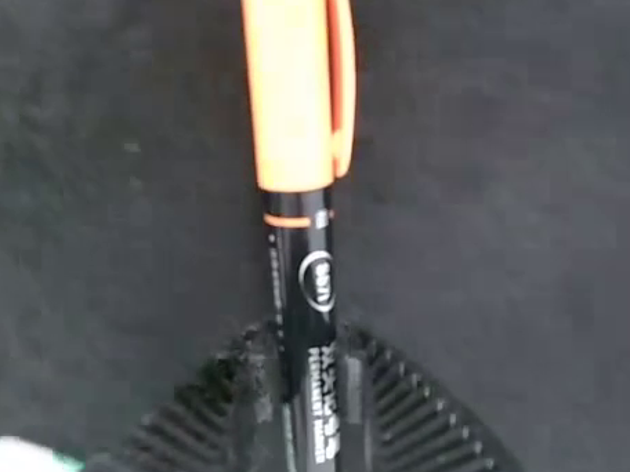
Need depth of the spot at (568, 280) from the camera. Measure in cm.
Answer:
13.2 centimeters
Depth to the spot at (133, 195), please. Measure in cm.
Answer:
13.0 centimeters
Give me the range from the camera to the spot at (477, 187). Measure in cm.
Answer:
12.8 centimeters
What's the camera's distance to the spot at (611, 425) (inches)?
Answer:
5.7 inches
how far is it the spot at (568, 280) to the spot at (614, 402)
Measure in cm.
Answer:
3.4 centimeters
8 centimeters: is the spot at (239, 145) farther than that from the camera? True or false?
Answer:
True
